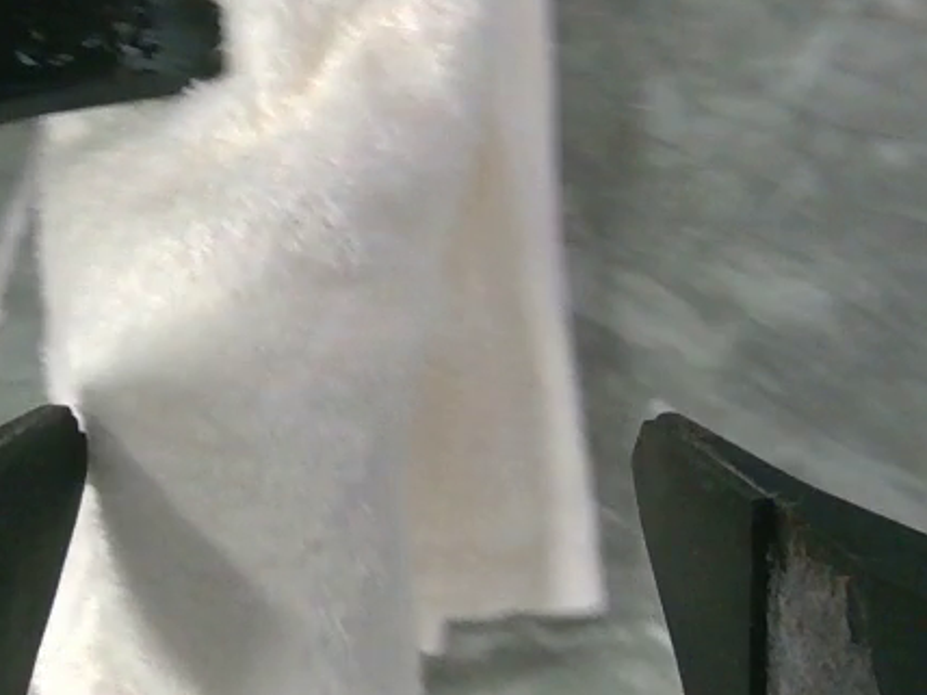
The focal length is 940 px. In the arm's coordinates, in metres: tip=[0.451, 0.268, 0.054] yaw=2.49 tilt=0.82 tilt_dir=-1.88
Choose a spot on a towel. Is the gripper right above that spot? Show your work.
Towel: at (310, 358)
Spot straight below the gripper: (357, 434)
Error right in the image ≈ -0.004 m
Error up in the image ≈ 0.013 m
Image right, in the arm's axes = (cos(yaw), sin(yaw)) = (cos(2.49), sin(2.49)) = (-0.795, 0.606)
Image up, in the arm's axes = (-sin(yaw), cos(yaw)) = (-0.606, -0.795)
Move = error right × image right + error up × image up = -0.004 × (-0.795, 0.606) + 0.013 × (-0.606, -0.795) = (-0.005, -0.013) m
Goal = tip + move = (0.451, 0.268) + (-0.005, -0.013) = (0.446, 0.255) m
Distance to move = √((-0.005)² + (-0.013)²) = 0.014 m
Lined up (within 0.02 m)? 0.014 < 0.02, so yes
